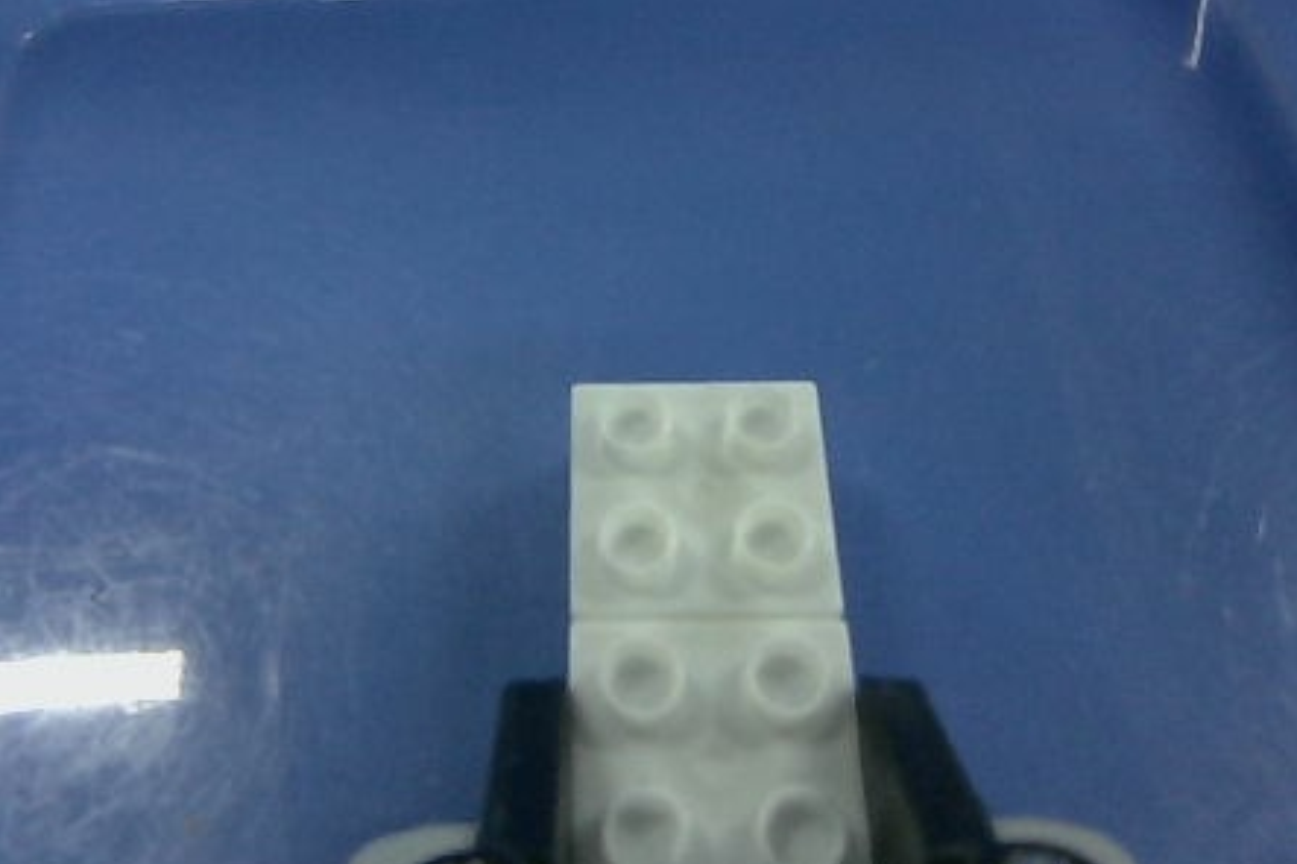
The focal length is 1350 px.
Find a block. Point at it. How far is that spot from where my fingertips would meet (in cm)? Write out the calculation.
Where the fingertips would meet: pixel (715, 775), depth ≈ 16.0 cm
Block: pixel (701, 478), depth ≈ 16.5 cm
Forward = object depth − fingertip depth = 16.5 − 16.0 = 0.5 cm
Right of the fingertips ≈ -0.1 cm
Down from the fingertips ≈ -3.4 cm
Distance = √(forward² + right² + down²) = √(0.5² + (-0.1)² + (-3.4)²) = 3.4 cm
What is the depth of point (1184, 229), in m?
0.215
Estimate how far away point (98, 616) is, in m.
0.177
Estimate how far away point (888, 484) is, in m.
0.188
